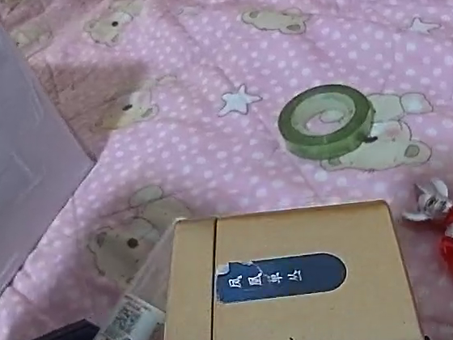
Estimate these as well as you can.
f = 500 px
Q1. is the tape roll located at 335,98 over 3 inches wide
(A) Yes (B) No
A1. (B) No

